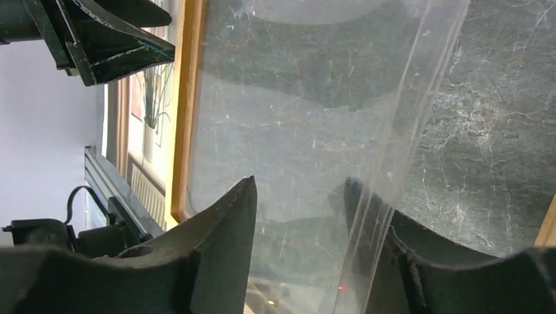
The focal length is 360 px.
Say which is nearer to the lens: the point at (x=440, y=24) or the point at (x=275, y=8). Answer: the point at (x=440, y=24)
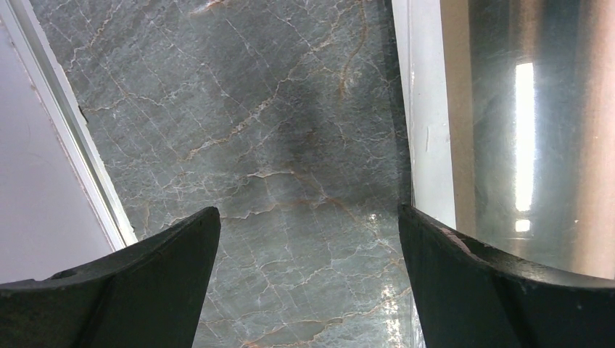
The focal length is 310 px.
Say which is nearer to the lens: the point at (x=340, y=271) or the point at (x=546, y=101). Answer: the point at (x=546, y=101)
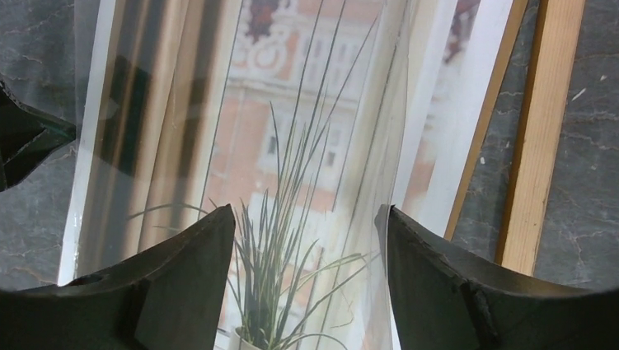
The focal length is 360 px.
Say which is nearer to the lens: the point at (x=429, y=349) or the point at (x=39, y=95). Answer: the point at (x=429, y=349)
